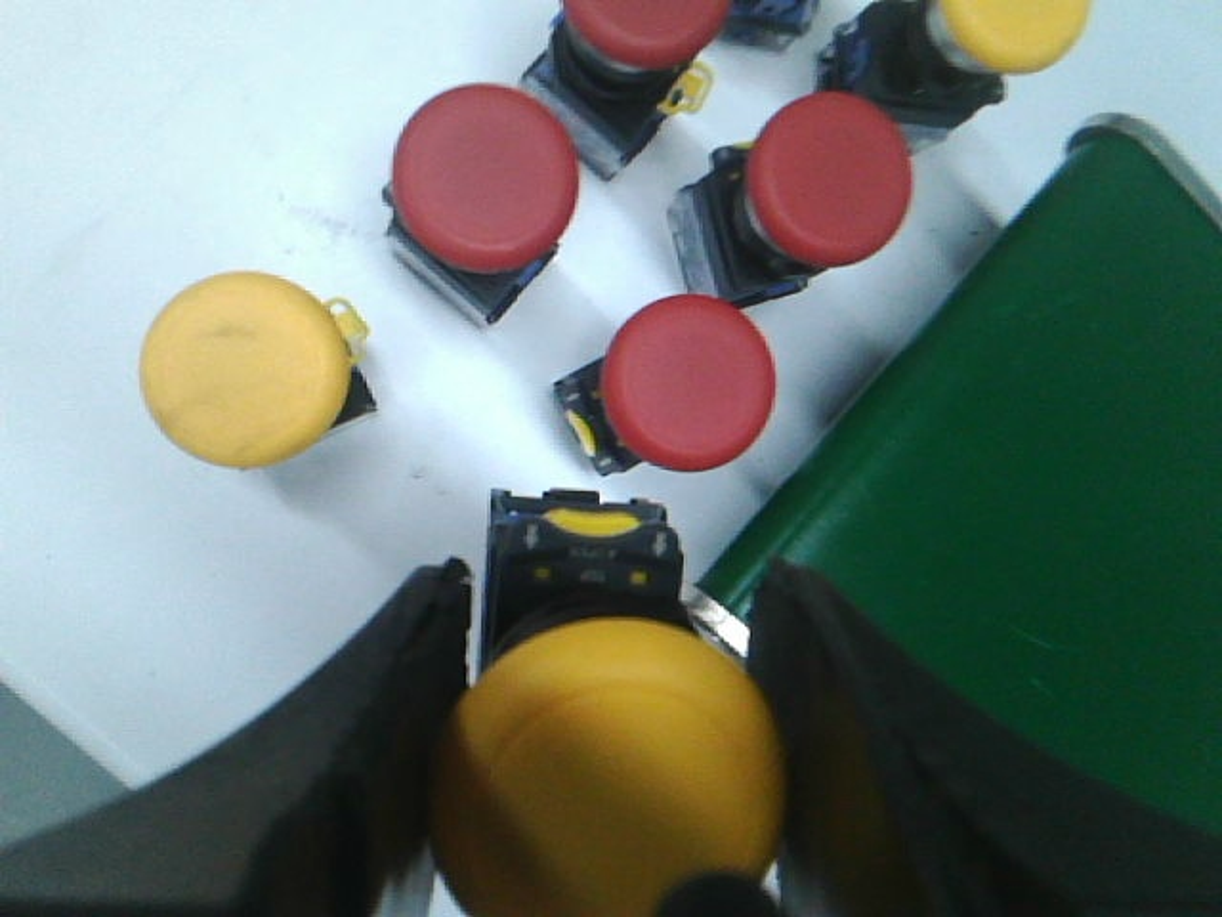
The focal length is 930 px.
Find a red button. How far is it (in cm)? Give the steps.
Position in the image: (485, 161)
Edges: (484, 85), (484, 272)
Apparent size = 272 - 85 = 187 px
Physical size ~ 3.8 cm
Depth = focal length * physical size / apparent size = 930 * 3.8 / 187 = 18.9 cm
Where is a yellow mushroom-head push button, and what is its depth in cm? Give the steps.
Position in the image: (608, 772)
Edges: (436, 767), (781, 767)
Apparent size = 781 - 436 = 345 px
Physical size ~ 3.8 cm
Depth = focal length * physical size / apparent size = 930 * 3.8 / 345 = 10.2 cm
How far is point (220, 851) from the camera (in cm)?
6.1
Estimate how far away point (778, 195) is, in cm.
20.4
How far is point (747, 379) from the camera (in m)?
0.20
